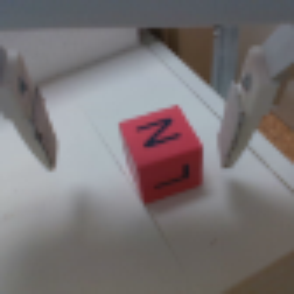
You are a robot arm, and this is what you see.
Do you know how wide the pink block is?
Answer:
~3.6 cm
